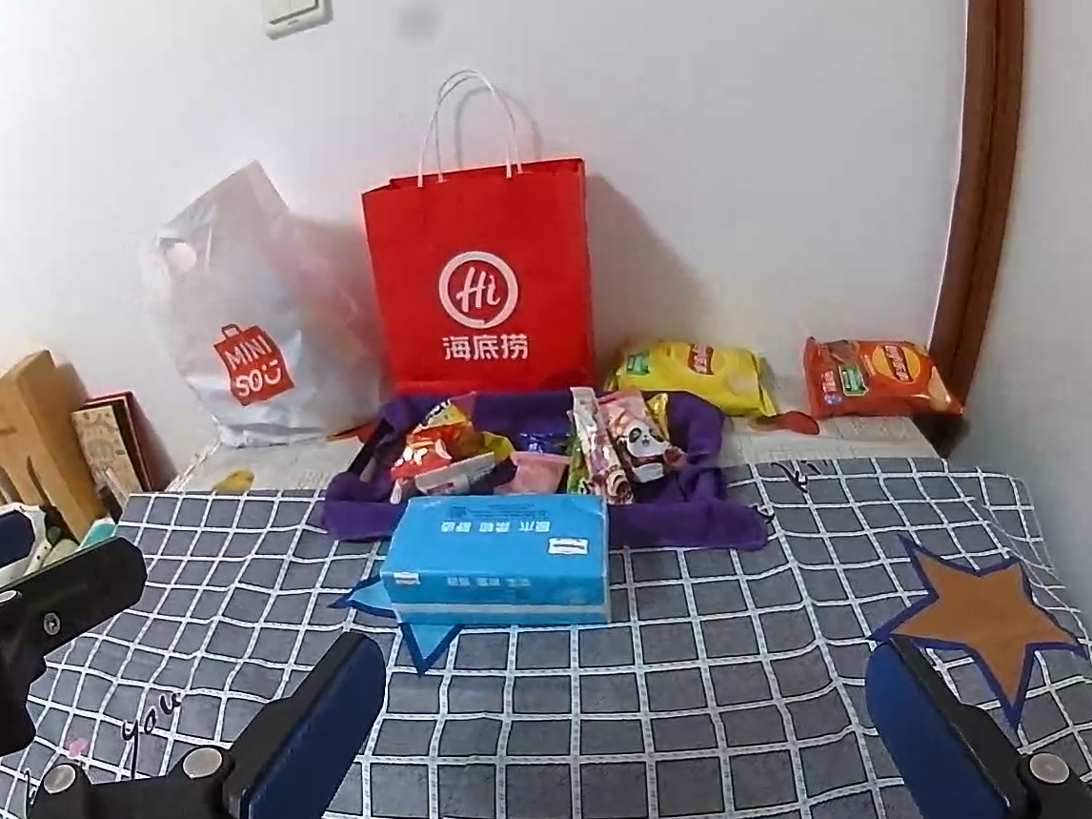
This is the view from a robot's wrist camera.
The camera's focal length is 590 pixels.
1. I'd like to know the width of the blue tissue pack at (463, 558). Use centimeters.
roughly 9.4 cm
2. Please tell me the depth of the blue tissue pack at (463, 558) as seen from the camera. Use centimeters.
roughly 38.1 cm
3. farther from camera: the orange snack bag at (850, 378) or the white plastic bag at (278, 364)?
the orange snack bag
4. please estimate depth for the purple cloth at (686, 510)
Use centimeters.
roughly 45.7 cm
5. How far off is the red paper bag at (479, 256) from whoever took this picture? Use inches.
roughly 21.7 in
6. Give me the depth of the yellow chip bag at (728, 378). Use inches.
roughly 25.7 in
